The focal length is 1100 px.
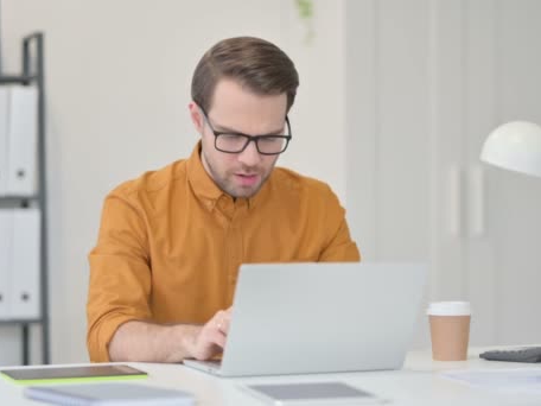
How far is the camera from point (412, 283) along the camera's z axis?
1790mm

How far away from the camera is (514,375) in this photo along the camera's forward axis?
1763mm

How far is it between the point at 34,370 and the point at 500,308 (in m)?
2.28

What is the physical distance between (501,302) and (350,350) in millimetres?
2070

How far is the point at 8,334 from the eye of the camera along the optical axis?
3.74 metres

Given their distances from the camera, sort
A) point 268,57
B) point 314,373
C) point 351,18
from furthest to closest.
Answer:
point 351,18 → point 268,57 → point 314,373

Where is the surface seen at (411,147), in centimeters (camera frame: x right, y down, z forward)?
(47, -18, 361)

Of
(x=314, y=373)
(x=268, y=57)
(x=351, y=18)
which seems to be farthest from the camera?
(x=351, y=18)

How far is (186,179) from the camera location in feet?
8.00

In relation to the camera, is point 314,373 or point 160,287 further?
point 160,287

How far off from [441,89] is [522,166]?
1615 millimetres

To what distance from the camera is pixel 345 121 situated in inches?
138

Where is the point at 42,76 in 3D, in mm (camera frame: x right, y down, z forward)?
(-729, -404, 3520)

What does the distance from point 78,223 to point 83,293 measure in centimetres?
24

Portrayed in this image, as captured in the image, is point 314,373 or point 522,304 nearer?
point 314,373

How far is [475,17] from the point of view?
3.67 meters

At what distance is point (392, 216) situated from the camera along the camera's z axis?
141 inches

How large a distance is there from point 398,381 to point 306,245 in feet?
2.74

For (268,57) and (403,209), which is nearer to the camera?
(268,57)

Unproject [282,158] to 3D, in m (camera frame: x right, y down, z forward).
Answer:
(0.04, -0.15, 3.80)

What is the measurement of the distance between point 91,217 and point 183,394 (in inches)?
92.7

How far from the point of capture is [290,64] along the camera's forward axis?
2.30m

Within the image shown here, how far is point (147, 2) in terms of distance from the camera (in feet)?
12.5
